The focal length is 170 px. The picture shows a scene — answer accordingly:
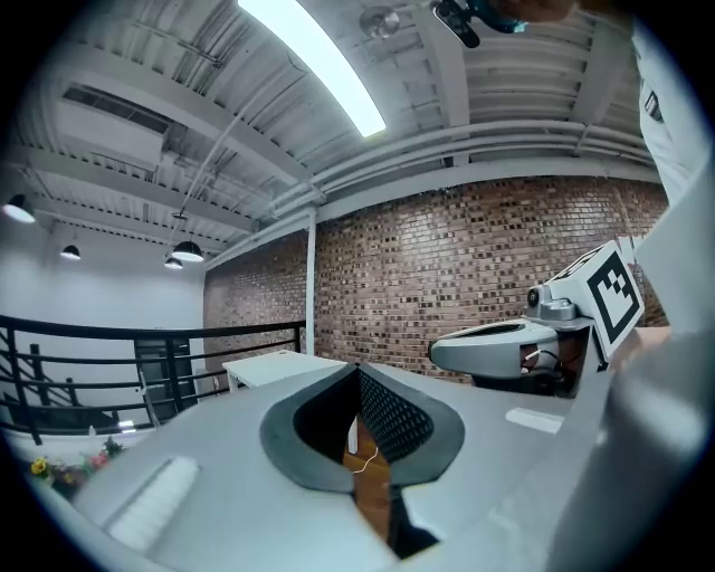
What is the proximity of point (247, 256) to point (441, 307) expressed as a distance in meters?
3.810

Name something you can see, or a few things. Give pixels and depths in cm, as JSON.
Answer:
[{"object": "table", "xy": [274, 366], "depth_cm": 105.7}]

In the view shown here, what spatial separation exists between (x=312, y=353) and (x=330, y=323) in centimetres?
44.7

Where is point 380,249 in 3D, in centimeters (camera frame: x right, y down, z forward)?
(26.3, -38.4, 187.4)

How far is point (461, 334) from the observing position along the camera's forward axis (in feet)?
0.489

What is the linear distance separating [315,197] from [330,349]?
1.984 metres

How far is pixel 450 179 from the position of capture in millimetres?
1538

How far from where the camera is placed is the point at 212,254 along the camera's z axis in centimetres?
433.0

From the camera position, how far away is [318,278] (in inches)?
88.44

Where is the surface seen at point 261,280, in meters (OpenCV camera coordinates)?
(-1.787, -0.048, 2.929)

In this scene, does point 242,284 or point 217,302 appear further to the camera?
point 217,302

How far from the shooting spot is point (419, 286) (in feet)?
5.343

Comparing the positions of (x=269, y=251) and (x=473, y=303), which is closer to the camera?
(x=473, y=303)

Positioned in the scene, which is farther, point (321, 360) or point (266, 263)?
point (266, 263)

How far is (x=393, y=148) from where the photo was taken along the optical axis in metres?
1.310

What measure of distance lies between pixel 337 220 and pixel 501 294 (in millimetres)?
2064

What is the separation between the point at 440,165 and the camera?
1.828m

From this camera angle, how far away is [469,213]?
1.441m
